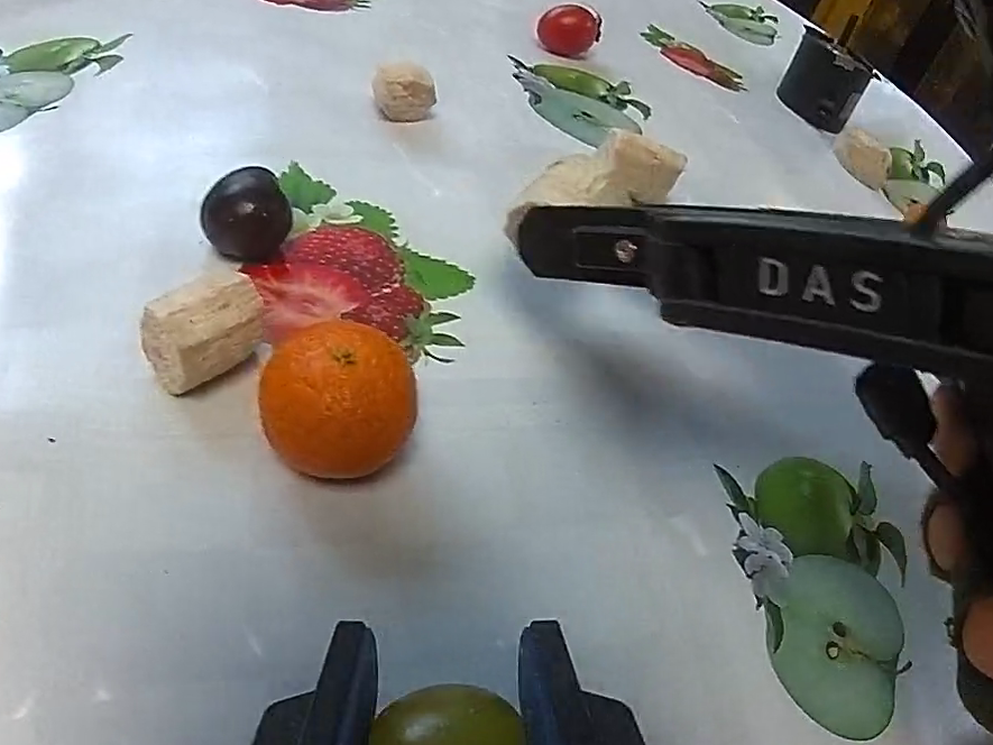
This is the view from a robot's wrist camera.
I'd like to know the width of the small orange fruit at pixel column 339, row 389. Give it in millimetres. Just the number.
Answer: 34
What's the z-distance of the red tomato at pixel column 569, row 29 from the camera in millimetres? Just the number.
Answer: 325
